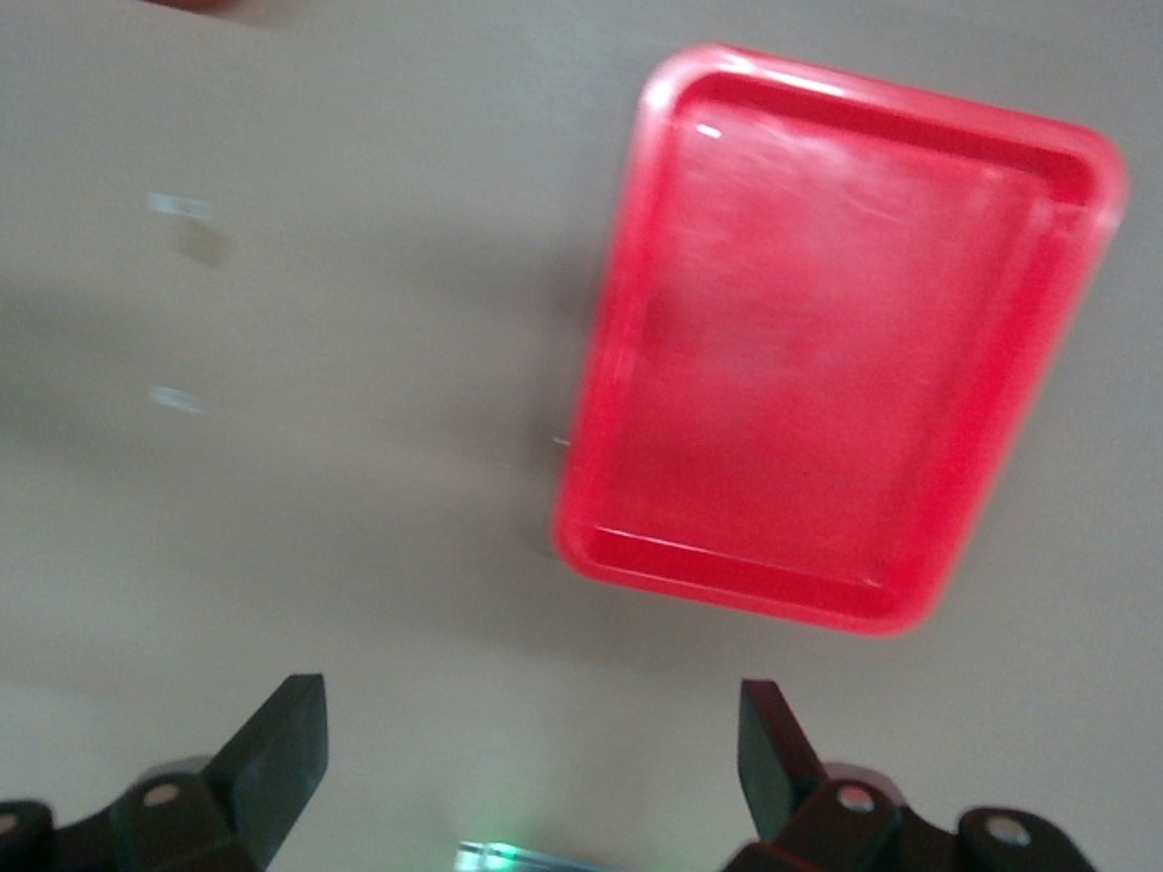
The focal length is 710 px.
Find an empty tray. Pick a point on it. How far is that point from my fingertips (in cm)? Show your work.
Where the fingertips would meet: at (539, 694), depth ≈ 16.4 cm
Empty tray: at (834, 346), depth ≈ 44.5 cm
Forward = object depth - fingertip depth = 44.5 - 16.4 = 28.1 cm
Right of the fingertips ≈ 16.9 cm
Down from the fingertips ≈ -11.9 cm
Straight-line distance = √(forward² + right² + down²) = √(28.1² + 16.9² + (-11.9)²) = 34.9 cm
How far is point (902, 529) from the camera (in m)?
0.49
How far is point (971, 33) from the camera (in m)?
0.38
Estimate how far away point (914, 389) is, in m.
0.45
